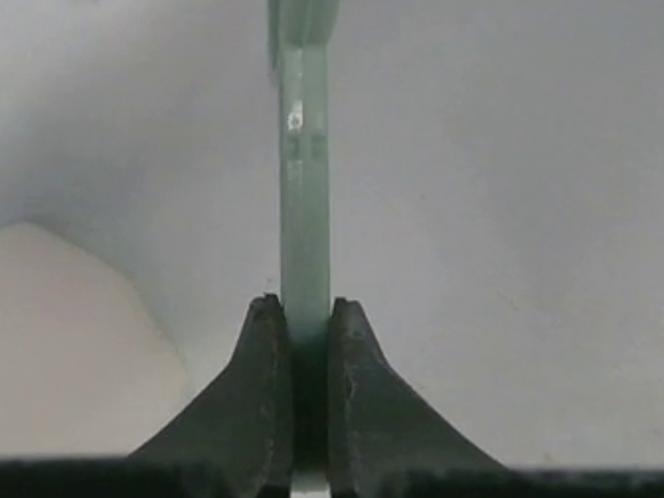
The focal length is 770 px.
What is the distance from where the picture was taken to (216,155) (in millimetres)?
313

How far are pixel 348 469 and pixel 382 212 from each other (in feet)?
0.72

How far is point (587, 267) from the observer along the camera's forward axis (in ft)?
0.86

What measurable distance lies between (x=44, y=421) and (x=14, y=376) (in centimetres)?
2.2

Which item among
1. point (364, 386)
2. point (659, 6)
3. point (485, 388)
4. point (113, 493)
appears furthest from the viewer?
point (485, 388)

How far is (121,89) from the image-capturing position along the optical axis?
1.046 ft

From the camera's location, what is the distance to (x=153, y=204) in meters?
0.34

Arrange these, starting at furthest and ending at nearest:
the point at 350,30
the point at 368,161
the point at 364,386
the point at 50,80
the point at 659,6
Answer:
the point at 50,80 → the point at 368,161 → the point at 350,30 → the point at 659,6 → the point at 364,386

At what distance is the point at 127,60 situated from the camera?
1.014 ft

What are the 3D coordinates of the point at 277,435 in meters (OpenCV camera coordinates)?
(-0.006, 0.020, 0.085)

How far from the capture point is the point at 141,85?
31.2 centimetres

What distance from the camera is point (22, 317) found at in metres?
0.34

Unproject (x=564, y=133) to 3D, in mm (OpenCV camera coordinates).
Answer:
(73, -37, 243)

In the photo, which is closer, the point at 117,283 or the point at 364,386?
the point at 364,386

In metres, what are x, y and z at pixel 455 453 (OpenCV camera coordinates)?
(0.013, 0.021, 0.080)

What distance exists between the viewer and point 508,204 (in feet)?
0.87

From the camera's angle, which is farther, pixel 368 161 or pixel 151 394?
pixel 151 394

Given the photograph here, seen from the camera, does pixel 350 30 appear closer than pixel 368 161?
Yes

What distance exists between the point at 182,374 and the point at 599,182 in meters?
0.23

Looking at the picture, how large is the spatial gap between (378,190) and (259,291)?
0.275 ft

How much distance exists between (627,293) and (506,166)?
5.9 cm

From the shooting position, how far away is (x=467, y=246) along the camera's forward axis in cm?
28.0

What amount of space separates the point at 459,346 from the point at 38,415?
17.3 cm
